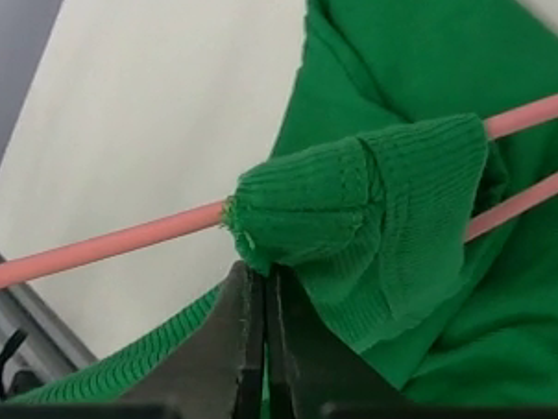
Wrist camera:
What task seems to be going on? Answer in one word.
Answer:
Hanging
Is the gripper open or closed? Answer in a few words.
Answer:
Closed or nearly closed
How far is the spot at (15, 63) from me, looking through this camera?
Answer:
about 26.5 in
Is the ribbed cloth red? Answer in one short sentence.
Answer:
No, the ribbed cloth is green.
